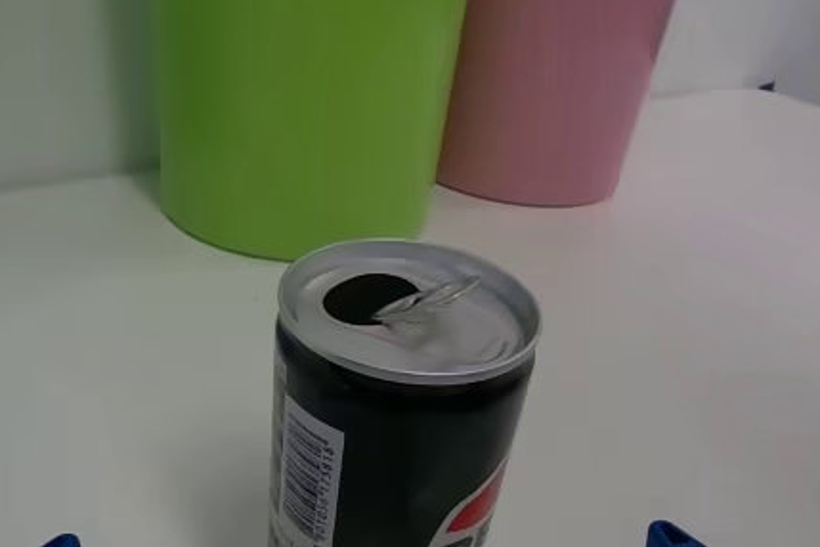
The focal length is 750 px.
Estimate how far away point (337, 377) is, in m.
0.134
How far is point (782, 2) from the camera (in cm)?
74.9
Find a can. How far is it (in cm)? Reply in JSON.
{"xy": [398, 404], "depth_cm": 13.3}
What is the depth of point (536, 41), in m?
0.408
